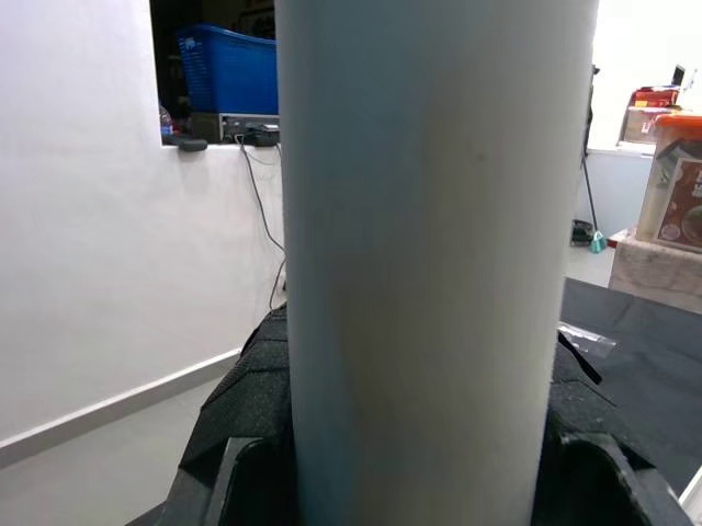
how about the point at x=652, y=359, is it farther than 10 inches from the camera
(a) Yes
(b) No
a
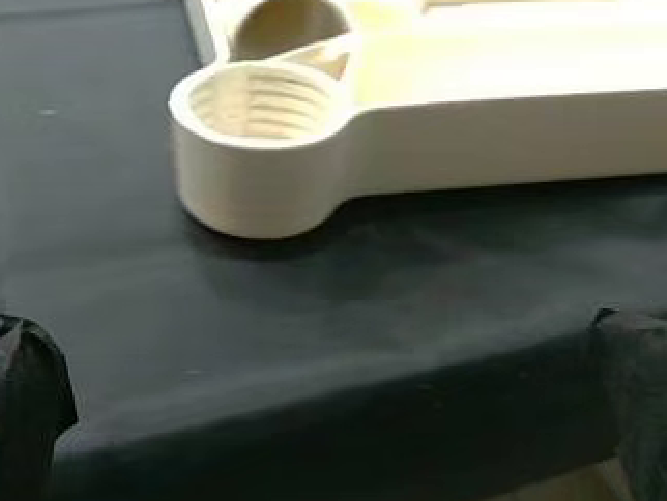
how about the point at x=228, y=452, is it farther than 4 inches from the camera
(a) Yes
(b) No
a
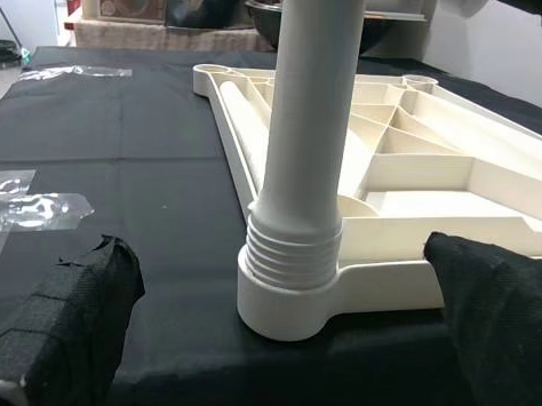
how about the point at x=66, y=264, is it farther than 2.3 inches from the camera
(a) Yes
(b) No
a
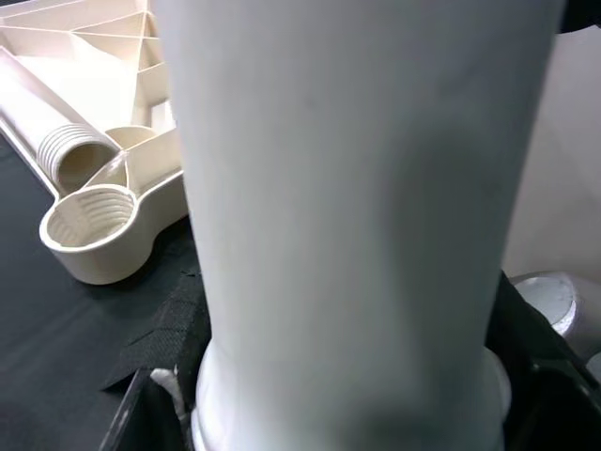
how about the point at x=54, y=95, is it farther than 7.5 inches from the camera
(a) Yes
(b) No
a
